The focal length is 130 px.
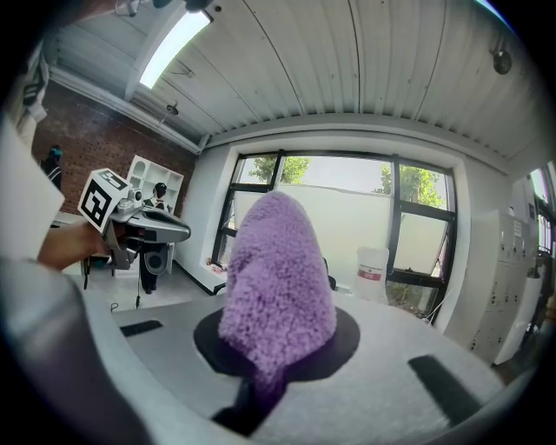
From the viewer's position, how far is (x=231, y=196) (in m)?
2.421

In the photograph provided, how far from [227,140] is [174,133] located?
3.443ft

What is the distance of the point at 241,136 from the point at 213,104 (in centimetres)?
71.8

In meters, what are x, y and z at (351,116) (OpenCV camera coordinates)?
(0.888, -1.255, 1.275)

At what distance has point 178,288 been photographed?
1.645 meters

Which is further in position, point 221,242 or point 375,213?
point 221,242

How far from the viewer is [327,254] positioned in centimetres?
159.4

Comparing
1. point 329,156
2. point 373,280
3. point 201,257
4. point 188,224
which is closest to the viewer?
point 373,280

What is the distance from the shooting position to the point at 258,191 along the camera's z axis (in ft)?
7.028

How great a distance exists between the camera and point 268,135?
1.900 m

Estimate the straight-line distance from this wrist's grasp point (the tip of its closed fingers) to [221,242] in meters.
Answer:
2.515

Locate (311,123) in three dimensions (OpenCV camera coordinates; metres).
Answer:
(0.409, -1.233, 1.486)

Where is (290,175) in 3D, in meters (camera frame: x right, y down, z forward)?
(0.165, -0.680, 2.048)

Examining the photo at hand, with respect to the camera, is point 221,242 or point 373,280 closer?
point 373,280

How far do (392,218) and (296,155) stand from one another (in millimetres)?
1657

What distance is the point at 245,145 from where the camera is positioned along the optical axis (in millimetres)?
2146

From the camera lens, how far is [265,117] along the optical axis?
1.781m

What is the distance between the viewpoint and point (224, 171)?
88.90 inches

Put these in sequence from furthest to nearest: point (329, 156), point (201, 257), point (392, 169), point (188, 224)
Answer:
point (188, 224) → point (201, 257) → point (329, 156) → point (392, 169)

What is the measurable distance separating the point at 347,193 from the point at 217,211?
2.184 m

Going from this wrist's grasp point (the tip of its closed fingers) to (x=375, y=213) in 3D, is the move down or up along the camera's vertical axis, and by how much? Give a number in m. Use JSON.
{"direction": "up", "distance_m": 0.100}

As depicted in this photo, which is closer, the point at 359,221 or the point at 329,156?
the point at 359,221

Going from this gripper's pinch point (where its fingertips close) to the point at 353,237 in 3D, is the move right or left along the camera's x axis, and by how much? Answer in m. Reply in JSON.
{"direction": "right", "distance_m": 0.917}

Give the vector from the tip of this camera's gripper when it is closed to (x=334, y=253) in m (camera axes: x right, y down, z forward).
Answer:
(0.692, 0.410, 1.459)

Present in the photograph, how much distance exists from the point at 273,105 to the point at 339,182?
4.733 feet

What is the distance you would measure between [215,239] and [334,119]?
107.19 inches

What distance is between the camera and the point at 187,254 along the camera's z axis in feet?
7.336
